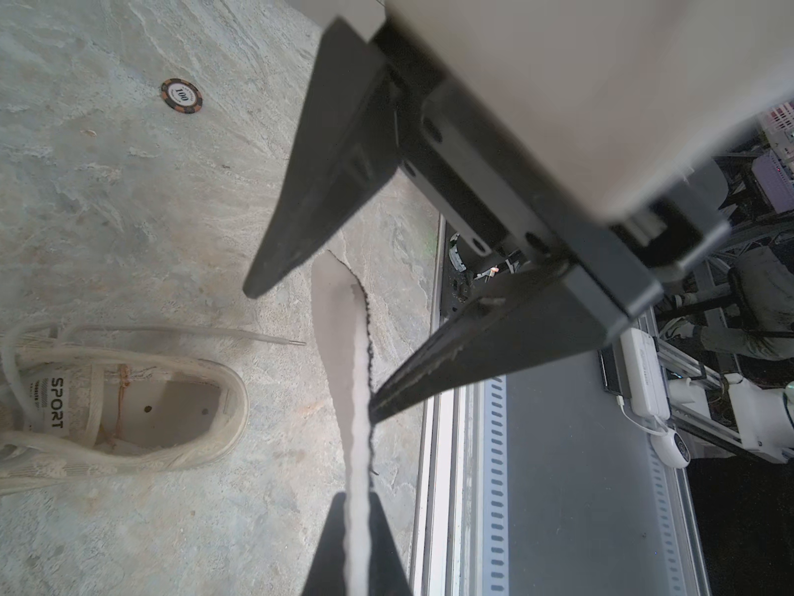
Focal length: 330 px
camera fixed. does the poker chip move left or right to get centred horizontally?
Right
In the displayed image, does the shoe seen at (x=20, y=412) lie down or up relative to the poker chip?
Down
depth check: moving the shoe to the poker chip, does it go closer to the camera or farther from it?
Farther
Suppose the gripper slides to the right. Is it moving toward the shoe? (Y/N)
N
